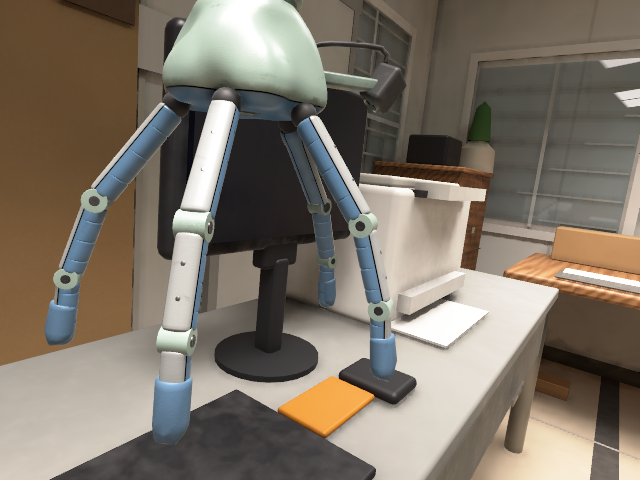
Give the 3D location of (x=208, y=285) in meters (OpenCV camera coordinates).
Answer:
(-0.476, 0.194, 1.736)

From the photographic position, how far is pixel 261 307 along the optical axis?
0.843 meters

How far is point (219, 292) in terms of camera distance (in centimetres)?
179.9

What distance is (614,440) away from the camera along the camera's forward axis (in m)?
2.011

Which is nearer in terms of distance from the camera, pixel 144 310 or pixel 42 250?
pixel 42 250

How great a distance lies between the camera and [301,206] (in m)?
0.820

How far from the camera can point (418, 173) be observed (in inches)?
103.43

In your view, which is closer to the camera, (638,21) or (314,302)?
(314,302)

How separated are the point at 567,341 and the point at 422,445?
2755 mm

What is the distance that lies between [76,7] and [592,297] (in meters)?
2.297

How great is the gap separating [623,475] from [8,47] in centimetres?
269.5

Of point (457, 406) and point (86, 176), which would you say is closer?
point (457, 406)

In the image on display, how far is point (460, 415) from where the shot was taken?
2.367ft

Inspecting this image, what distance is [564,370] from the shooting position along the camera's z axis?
277.6 cm

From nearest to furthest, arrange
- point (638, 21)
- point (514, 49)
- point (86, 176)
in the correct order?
point (86, 176) < point (638, 21) < point (514, 49)

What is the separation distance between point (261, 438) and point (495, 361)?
0.629 meters

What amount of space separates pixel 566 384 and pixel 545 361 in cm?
52.6

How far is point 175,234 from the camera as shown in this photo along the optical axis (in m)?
0.171

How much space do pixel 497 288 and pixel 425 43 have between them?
2272 mm

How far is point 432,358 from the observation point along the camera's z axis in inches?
37.26

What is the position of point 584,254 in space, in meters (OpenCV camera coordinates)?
(1.629, 0.089, 2.501)

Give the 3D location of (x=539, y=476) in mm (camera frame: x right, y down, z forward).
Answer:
(921, 992, 1704)

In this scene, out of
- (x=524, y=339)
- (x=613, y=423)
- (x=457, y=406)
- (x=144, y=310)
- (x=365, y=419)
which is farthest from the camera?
(x=613, y=423)
